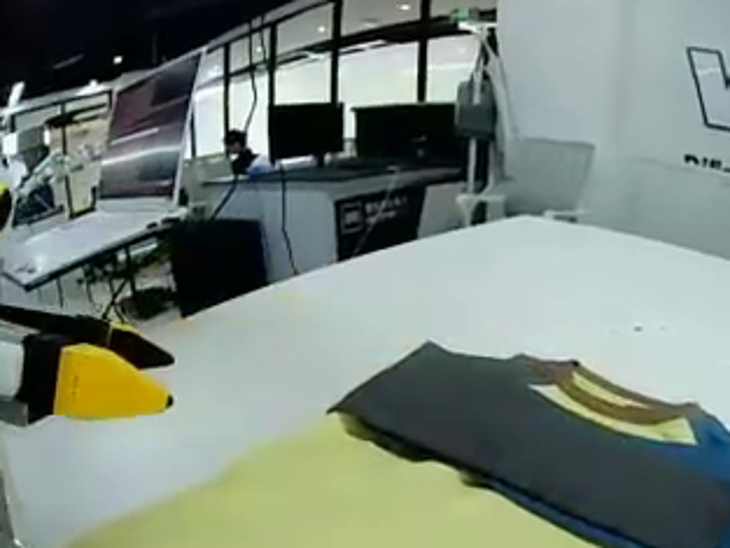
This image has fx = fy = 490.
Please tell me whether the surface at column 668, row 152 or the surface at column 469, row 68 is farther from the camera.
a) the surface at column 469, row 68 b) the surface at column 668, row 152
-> a
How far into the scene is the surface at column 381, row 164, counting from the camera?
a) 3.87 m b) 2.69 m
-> b
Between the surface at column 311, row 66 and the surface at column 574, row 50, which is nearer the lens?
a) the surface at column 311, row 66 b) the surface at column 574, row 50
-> b
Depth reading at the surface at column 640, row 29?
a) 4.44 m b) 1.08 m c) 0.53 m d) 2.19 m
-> d
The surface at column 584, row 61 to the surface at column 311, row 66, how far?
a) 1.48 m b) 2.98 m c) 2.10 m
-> b
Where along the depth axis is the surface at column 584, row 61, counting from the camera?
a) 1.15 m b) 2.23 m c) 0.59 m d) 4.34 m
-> b
